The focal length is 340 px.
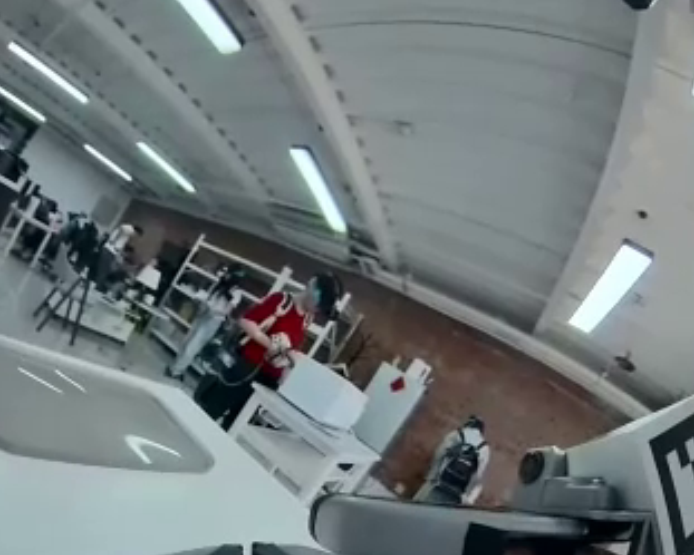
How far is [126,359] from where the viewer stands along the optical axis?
116.72 inches

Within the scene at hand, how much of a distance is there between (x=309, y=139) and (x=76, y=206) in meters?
4.246

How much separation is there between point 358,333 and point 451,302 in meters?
1.219

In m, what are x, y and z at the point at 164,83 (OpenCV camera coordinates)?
(-1.845, -2.289, 3.356)

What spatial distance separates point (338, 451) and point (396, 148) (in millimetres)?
2564

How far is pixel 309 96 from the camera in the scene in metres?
2.645

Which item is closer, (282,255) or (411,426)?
(411,426)

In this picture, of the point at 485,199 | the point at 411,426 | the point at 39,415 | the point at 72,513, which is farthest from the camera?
the point at 411,426

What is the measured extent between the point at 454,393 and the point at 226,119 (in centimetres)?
413.2

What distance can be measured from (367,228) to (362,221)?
0.350 ft

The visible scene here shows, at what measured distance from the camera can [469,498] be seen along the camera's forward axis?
3.149 meters

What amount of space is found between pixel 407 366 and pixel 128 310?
134.38 inches

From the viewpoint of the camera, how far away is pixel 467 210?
3261 millimetres

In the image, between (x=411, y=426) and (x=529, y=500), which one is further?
(x=411, y=426)

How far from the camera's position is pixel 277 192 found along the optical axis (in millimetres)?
5017

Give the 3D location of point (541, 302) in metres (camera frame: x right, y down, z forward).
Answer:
(2.123, 0.178, 3.697)

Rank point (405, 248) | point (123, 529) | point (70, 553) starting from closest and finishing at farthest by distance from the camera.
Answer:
point (70, 553) < point (123, 529) < point (405, 248)

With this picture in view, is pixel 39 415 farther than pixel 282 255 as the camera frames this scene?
No

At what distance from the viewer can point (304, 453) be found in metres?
1.689

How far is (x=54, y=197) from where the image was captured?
4.418 m

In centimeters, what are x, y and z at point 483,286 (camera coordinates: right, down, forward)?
(163.2, 6.3, 419.3)

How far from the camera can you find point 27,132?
439.0 cm

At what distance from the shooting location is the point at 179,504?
30.2 cm
